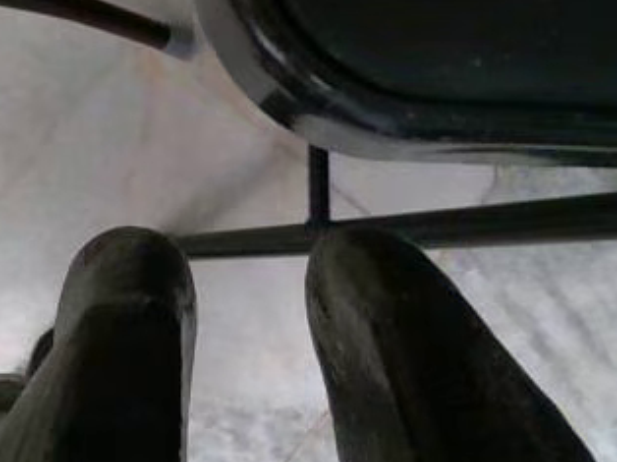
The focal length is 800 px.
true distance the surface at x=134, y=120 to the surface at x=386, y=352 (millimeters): 595
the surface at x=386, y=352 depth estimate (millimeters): 75
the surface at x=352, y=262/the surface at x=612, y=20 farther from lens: surface at x=612, y=20
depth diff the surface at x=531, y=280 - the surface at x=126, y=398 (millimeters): 660
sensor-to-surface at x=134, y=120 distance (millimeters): 642
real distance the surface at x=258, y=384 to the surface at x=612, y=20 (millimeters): 458
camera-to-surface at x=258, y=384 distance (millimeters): 660
